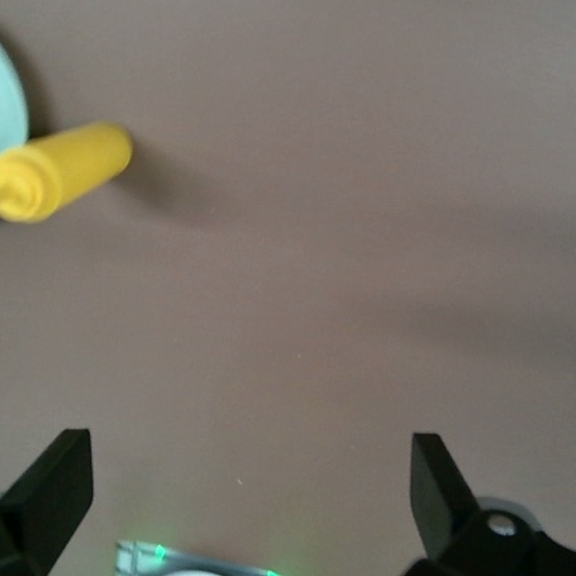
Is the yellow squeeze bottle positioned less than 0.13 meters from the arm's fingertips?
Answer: no
